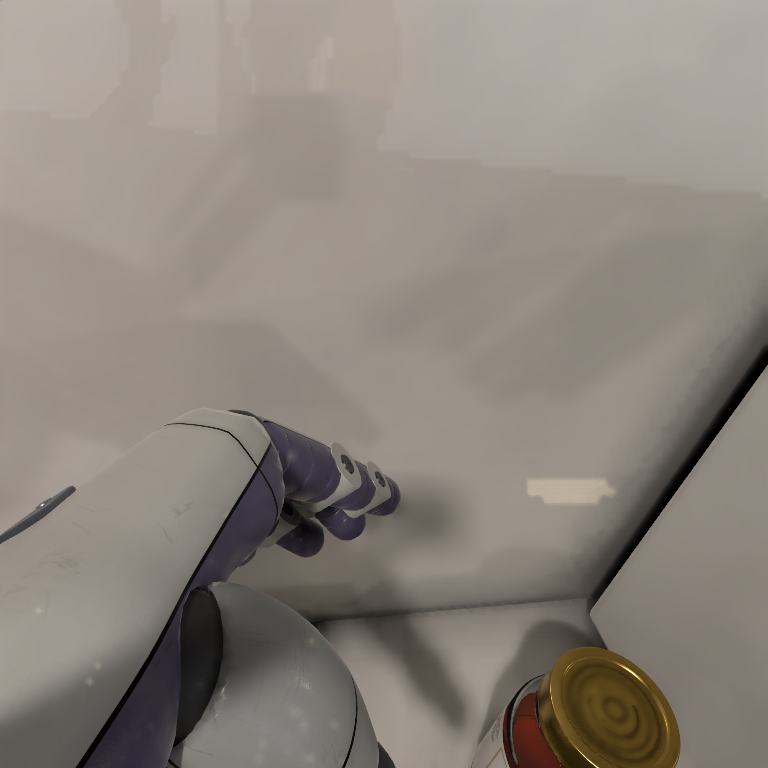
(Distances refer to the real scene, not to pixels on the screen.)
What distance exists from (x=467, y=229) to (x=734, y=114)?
107 mm

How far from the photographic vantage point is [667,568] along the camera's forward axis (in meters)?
0.34

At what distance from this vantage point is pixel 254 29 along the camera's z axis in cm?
17.5

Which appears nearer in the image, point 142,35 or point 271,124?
point 142,35

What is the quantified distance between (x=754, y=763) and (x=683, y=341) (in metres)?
0.20

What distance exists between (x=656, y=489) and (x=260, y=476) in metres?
0.31

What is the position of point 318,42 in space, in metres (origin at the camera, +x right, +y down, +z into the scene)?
(-0.019, -0.101, 0.180)

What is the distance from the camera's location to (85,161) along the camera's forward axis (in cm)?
18.6

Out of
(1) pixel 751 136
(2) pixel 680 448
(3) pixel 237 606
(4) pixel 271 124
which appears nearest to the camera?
(3) pixel 237 606

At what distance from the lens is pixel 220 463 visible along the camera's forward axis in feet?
0.38

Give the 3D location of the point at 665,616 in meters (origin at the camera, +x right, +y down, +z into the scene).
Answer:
(0.157, 0.130, 0.339)

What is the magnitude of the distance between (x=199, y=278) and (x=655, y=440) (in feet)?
0.85

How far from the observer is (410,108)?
198 millimetres

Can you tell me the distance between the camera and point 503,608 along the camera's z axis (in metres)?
0.41

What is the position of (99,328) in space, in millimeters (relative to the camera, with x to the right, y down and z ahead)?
(-103, -20, 221)

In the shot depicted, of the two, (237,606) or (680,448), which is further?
(680,448)

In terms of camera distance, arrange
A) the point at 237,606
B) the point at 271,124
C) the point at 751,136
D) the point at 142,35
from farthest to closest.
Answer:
the point at 751,136
the point at 271,124
the point at 142,35
the point at 237,606

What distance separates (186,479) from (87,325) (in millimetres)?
139

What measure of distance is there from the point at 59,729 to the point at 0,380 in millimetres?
196

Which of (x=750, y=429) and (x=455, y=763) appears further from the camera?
(x=455, y=763)

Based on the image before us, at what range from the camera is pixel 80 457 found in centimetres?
25.5

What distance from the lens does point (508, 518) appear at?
353 millimetres

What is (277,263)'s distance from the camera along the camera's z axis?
0.22 meters
